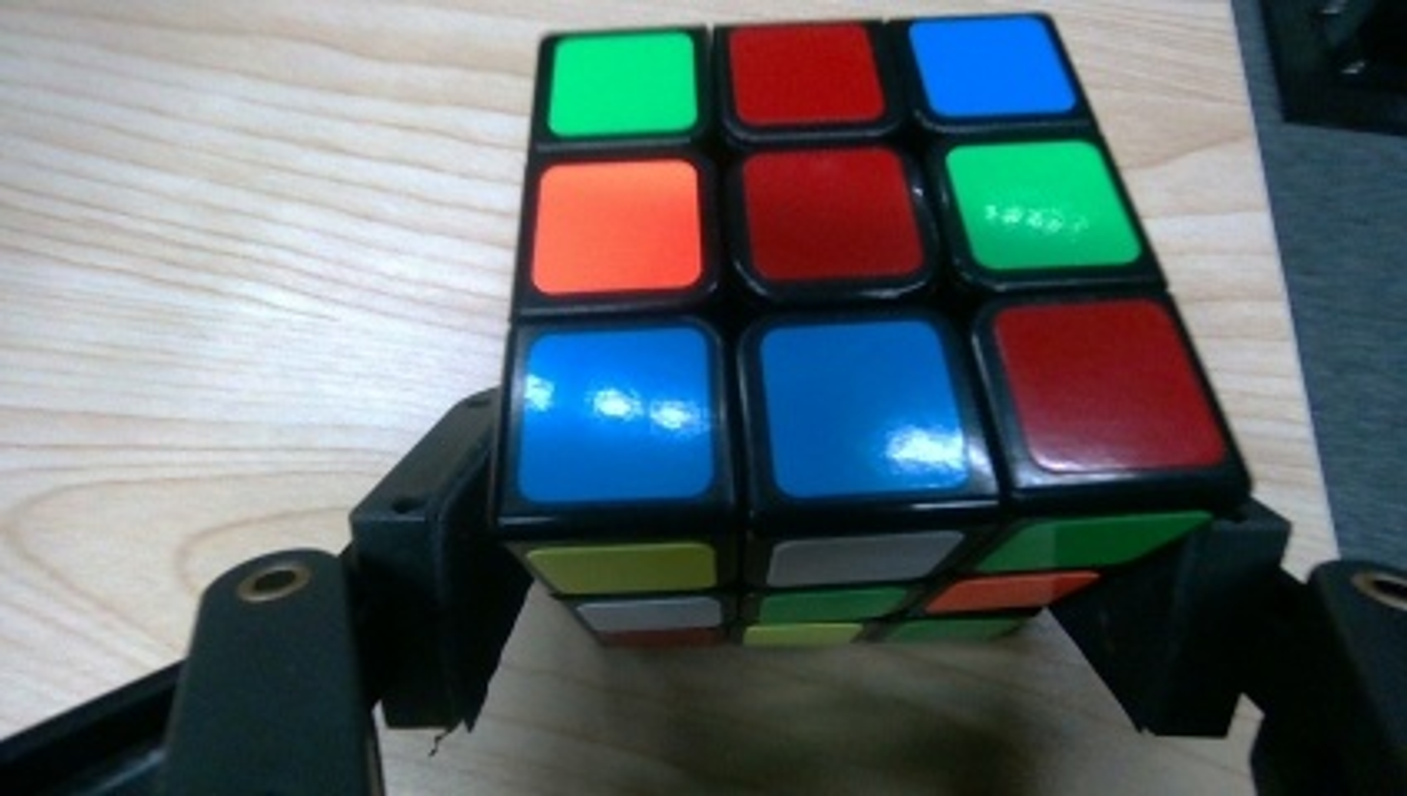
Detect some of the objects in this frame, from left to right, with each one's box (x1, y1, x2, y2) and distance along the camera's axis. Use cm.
black metal part: [348, 391, 531, 730]; 7.2 cm
black metal part: [1052, 501, 1291, 736]; 6.9 cm

